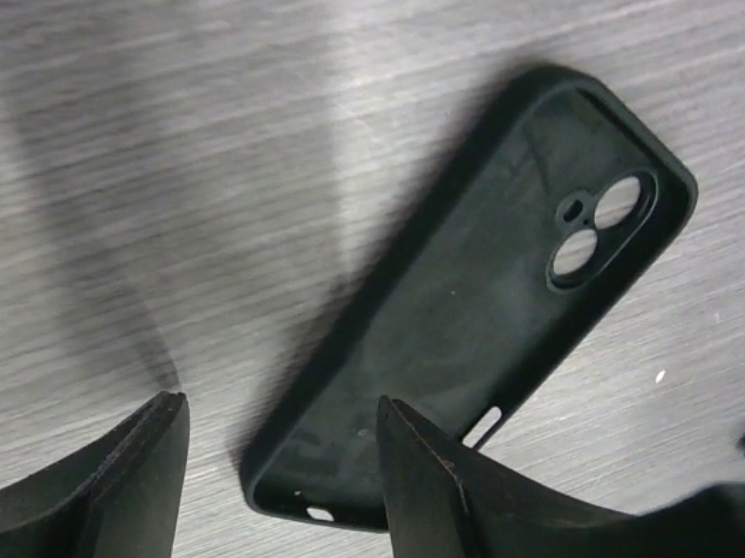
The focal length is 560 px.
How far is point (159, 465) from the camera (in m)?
0.112
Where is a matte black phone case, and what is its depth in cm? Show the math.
Location: (463, 317)
Endpoints: (286, 516), (631, 114)
Size in the image = √((631 − 286)² + (516 − 114)²) = 530 px
Physical size ≈ 15.5 cm
Distance from the camera = focal length × physical size ÷ size in the image = 560 × 15.5 ÷ 530 = 16.4 cm
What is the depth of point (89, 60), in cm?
10.1
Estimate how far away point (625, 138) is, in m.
0.144
